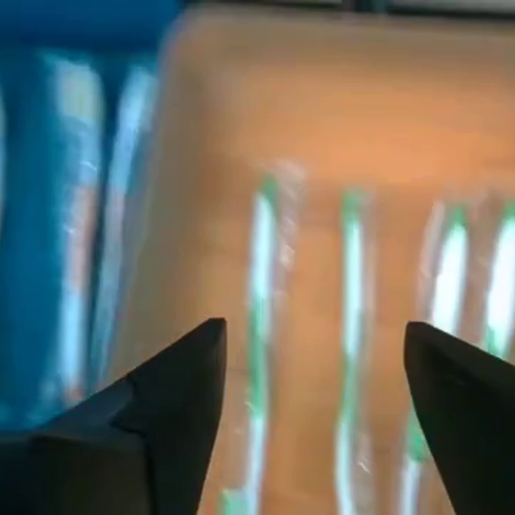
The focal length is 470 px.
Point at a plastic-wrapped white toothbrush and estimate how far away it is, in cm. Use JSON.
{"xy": [138, 95], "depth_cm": 25.0}
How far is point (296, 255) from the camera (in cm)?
23.5
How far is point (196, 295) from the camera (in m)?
0.24
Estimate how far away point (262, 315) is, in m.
0.23
